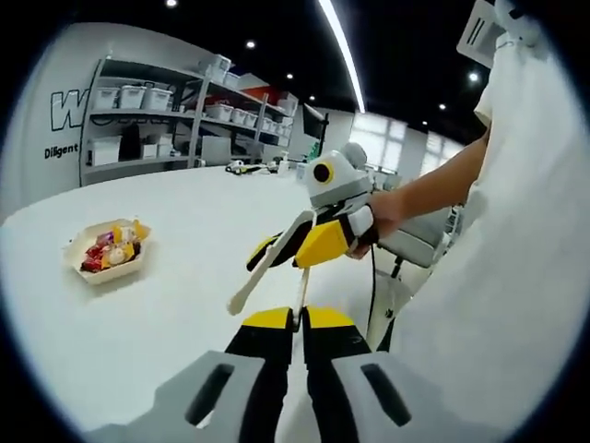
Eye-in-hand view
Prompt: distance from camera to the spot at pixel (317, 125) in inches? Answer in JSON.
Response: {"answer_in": 81.2}

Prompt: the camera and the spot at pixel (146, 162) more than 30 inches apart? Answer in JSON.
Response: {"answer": true}

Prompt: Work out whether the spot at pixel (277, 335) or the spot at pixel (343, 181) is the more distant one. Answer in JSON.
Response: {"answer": "spot at pixel (343, 181)"}

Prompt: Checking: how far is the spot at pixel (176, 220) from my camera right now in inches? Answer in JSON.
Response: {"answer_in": 17.9}

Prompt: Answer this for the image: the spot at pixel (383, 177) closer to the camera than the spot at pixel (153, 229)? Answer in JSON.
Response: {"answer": false}

